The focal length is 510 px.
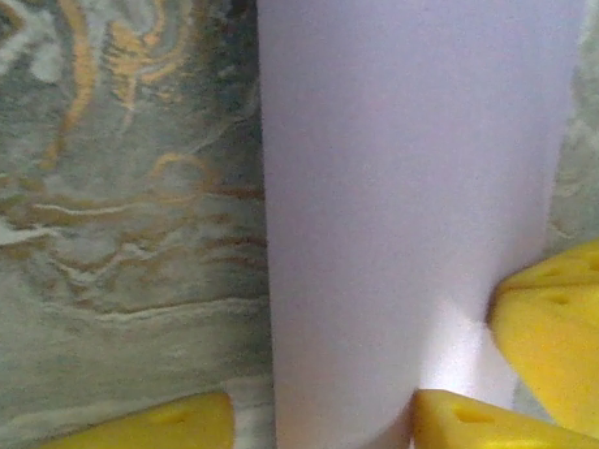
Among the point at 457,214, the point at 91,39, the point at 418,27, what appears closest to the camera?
the point at 91,39

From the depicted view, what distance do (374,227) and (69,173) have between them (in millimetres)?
50

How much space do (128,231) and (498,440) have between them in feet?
0.19

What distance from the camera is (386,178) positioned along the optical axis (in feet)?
0.30

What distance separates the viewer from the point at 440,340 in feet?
0.40

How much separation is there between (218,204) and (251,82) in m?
0.02

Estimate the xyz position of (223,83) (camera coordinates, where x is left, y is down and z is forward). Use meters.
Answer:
(0.011, -0.020, 0.073)

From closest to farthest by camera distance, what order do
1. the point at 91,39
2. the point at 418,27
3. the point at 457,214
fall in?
1. the point at 91,39
2. the point at 418,27
3. the point at 457,214

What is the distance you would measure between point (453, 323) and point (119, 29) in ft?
0.32

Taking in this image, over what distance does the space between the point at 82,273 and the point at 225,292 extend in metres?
0.02

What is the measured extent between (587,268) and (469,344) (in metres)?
0.04

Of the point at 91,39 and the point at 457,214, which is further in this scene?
the point at 457,214

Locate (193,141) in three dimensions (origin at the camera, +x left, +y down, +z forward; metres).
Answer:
(0.015, -0.012, 0.074)

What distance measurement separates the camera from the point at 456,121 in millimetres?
100

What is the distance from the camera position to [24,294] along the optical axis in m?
0.07

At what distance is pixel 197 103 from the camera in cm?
7.2

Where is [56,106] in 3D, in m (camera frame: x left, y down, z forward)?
(0.029, -0.014, 0.063)

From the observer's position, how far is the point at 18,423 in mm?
72

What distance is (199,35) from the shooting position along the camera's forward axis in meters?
0.07

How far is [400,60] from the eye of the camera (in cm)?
8.5

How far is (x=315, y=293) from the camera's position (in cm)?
9.1

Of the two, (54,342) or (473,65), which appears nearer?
(54,342)

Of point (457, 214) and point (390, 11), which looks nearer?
point (390, 11)
